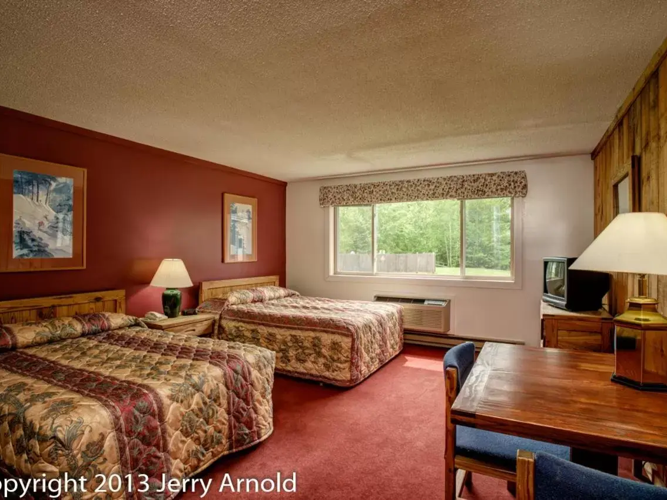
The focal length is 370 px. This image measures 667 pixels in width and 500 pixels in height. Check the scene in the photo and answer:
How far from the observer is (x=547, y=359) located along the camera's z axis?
176 cm

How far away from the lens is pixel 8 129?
2996mm

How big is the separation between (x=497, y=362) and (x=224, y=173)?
420 centimetres

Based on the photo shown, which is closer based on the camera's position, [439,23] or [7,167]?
[439,23]

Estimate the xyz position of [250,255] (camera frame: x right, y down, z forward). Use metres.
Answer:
(-1.17, 0.08, 5.34)

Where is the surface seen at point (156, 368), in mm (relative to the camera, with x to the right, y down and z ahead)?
(-1026, 691, 2215)

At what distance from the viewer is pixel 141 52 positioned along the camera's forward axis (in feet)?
6.81

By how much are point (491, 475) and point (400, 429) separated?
1312mm

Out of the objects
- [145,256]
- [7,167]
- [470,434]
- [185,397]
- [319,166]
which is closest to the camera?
[470,434]

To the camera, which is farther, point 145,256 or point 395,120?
point 145,256

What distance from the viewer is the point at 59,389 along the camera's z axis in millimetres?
1872

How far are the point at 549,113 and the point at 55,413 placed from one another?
365cm

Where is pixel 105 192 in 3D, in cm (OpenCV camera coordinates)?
(-216, -55, 362)

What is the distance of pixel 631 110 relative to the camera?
2.56 meters

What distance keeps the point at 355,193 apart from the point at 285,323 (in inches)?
94.3

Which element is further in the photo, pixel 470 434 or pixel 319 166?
pixel 319 166

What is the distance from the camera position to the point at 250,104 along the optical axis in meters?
2.80

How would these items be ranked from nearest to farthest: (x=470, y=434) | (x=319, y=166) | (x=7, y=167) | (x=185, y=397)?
(x=470, y=434) < (x=185, y=397) < (x=7, y=167) < (x=319, y=166)

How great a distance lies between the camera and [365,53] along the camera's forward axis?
6.69 feet

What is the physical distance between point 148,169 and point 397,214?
319cm

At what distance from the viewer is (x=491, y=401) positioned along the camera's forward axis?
4.25ft

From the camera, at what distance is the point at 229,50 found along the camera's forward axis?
2.03 meters

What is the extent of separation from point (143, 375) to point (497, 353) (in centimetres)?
191
